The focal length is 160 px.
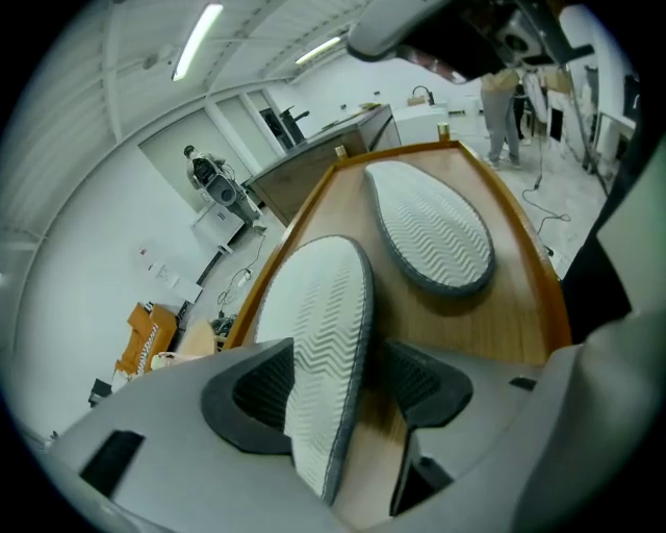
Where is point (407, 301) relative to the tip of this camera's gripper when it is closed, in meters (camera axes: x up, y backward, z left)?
(0.023, -0.008, -0.048)

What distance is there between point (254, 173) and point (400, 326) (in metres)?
3.872

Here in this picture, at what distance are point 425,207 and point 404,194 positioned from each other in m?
0.034

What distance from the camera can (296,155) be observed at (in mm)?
377

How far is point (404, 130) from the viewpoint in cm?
111.5

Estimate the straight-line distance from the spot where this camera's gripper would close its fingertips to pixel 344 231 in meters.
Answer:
0.129

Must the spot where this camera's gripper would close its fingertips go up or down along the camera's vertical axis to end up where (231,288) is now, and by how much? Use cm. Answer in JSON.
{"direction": "down", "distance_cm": 23.4}

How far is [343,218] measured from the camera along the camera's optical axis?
0.709 feet

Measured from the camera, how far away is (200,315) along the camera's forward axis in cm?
156.9

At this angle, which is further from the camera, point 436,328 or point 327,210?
point 327,210

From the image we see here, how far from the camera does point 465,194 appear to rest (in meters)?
0.151

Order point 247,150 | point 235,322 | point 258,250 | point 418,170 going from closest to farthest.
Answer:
1. point 235,322
2. point 418,170
3. point 258,250
4. point 247,150

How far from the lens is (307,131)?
3799 millimetres

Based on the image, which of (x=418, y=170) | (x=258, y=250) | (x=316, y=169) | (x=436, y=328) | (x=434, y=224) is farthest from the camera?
(x=258, y=250)

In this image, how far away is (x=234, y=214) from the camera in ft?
7.391

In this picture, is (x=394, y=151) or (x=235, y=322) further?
(x=394, y=151)

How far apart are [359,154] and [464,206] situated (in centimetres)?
29.8

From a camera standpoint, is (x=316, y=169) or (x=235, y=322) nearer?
(x=235, y=322)

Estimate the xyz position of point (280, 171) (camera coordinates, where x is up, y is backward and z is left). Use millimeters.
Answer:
(290, -436, 177)

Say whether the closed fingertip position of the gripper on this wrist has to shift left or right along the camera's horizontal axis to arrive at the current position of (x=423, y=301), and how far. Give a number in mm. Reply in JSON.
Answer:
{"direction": "right", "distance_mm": 59}

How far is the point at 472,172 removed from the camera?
0.167 meters

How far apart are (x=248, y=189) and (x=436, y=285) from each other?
3.407m

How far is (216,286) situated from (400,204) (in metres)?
2.371

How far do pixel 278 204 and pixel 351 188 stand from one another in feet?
1.389

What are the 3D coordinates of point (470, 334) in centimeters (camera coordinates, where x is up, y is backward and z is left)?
(-4.9, -8.4, -9.2)

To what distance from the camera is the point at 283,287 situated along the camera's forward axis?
0.140m

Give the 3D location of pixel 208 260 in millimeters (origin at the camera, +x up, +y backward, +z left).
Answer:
(48, -2285, 2224)
